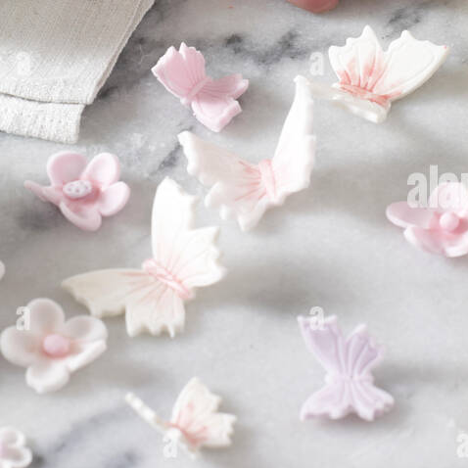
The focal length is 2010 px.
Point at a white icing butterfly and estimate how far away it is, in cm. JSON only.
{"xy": [158, 272], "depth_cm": 47.9}
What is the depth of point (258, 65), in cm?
52.9
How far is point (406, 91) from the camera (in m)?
0.516
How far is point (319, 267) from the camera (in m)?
0.485
